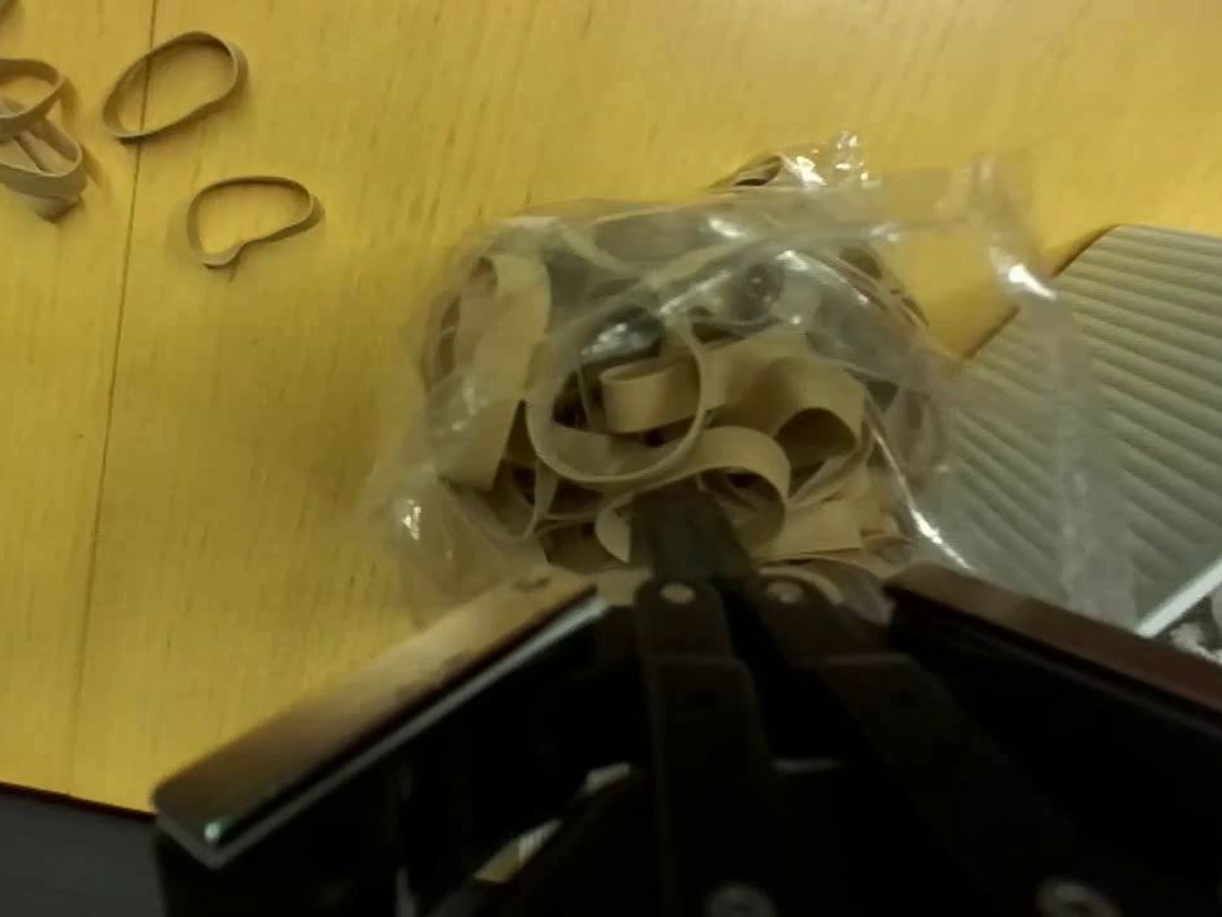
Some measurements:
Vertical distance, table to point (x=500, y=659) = 26.1 centimetres
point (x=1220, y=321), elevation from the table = 8.8 centimetres
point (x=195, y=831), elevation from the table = 29.0 centimetres
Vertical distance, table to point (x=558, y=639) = 25.4 centimetres
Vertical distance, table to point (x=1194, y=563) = 15.4 centimetres
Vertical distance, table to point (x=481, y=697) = 26.5 centimetres
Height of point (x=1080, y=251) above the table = 0.0 centimetres
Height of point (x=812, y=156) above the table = 0.0 centimetres
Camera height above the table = 35.2 centimetres
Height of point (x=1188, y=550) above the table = 14.9 centimetres
